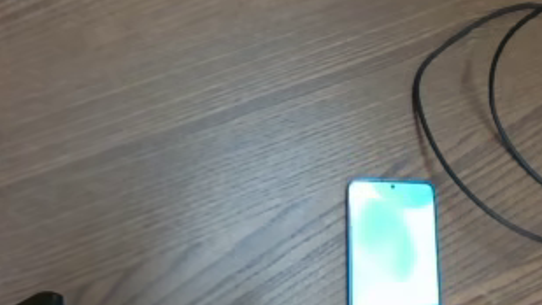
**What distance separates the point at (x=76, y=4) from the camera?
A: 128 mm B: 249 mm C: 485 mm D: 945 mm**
C

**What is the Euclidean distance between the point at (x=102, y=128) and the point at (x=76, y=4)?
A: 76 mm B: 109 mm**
B

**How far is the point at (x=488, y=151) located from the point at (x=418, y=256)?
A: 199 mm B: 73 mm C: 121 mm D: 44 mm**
C

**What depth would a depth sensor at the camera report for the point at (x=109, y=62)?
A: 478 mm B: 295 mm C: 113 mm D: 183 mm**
A

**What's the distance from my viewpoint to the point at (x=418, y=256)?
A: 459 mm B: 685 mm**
A

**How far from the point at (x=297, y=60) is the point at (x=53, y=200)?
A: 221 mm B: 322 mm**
A

